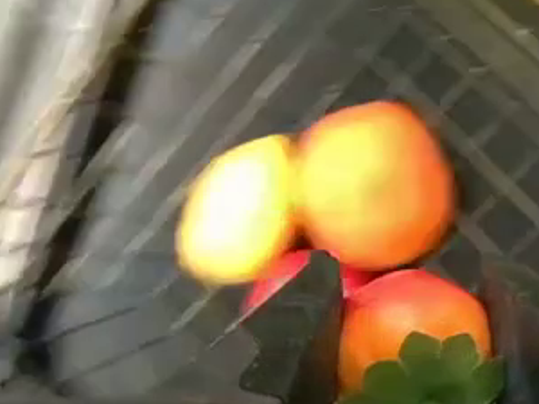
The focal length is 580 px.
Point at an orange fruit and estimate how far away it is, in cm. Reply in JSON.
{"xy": [376, 178], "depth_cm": 24.4}
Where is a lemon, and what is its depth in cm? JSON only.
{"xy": [236, 232], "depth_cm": 28.1}
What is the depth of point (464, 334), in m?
0.090
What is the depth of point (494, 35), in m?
0.296
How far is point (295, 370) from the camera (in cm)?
6.4
